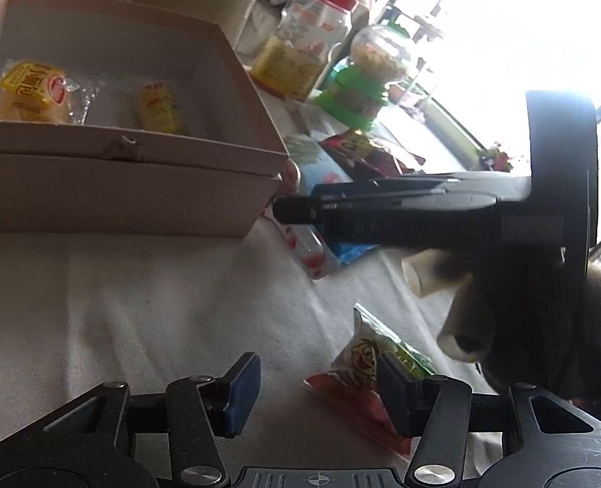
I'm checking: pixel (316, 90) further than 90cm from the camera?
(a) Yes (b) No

b

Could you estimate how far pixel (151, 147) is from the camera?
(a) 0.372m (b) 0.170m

b

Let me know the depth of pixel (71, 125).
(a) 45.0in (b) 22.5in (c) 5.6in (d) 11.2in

c

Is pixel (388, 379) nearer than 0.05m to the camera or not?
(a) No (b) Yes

a

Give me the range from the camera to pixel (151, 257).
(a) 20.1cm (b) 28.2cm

a

